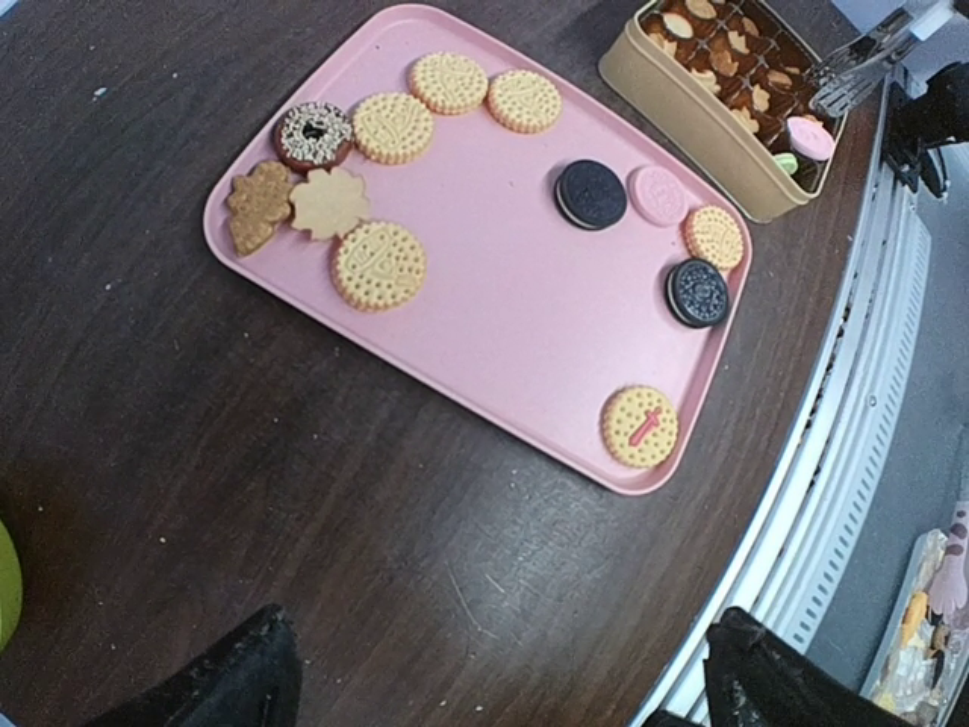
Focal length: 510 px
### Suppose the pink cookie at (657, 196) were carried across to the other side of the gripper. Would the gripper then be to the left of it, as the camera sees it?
No

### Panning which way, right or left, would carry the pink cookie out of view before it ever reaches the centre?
Left

